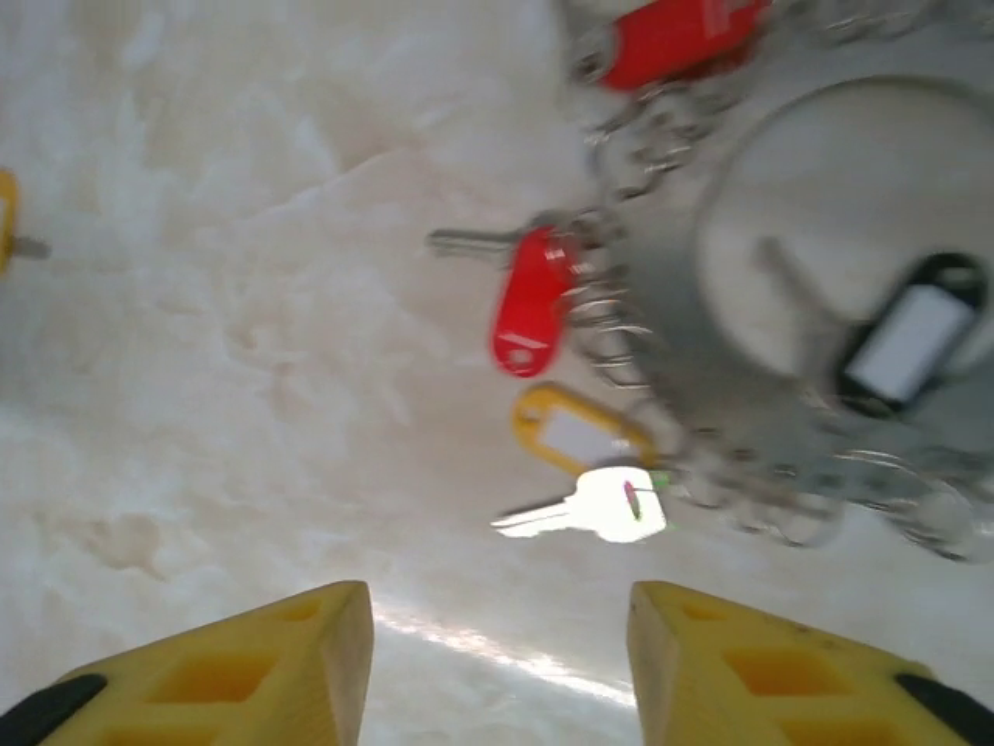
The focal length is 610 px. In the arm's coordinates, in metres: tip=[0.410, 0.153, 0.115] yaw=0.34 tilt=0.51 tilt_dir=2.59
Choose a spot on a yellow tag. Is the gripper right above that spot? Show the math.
Yellow tag: pixel (561, 426)
Going straight down, the gripper lands at: (609, 473)
Gap right in the picture ≈ -0.015 m
Gap up in the picture ≈ 0.014 m
Picture right, in the arm's axes = (cos(yaw), sin(yaw)) = (cos(0.34), sin(0.34)) = (0.943, 0.333)
Picture up, in the arm's axes = (-sin(yaw), cos(yaw)) = (-0.333, 0.943)
Move = gap right × picture right + gap up × picture up = -0.015 × (0.943, 0.333) + 0.014 × (-0.333, 0.943) = (-0.019, 0.008) m
Target = tip + move = (0.410, 0.153) + (-0.019, 0.008) = (0.391, 0.161) m
Length of the move = √((-0.019)² + 0.008²) = 0.021 m
Lined up (within 0.02 m)? 0.021 ≥ 0.02, so no
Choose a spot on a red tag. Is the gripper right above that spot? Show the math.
Red tag: pixel (525, 333)
Going straight down, the gripper lands at: (609, 473)
Gap right in the picture ≈ -0.026 m
Gap up in the picture ≈ 0.044 m
Picture right, in the arm's axes = (cos(yaw), sin(yaw)) = (cos(0.34), sin(0.34)) = (0.943, 0.333)
Picture up, in the arm's axes = (-sin(yaw), cos(yaw)) = (-0.333, 0.943)
Move = gap right × picture right + gap up × picture up = -0.026 × (0.943, 0.333) + 0.044 × (-0.333, 0.943) = (-0.039, 0.033) m
Target = tip + move = (0.410, 0.153) + (-0.039, 0.033) = (0.371, 0.186) m
Length of the move = √((-0.039)² + 0.033²) = 0.051 m
Lined up (within 0.02 m)? 0.051 ≥ 0.02, so no
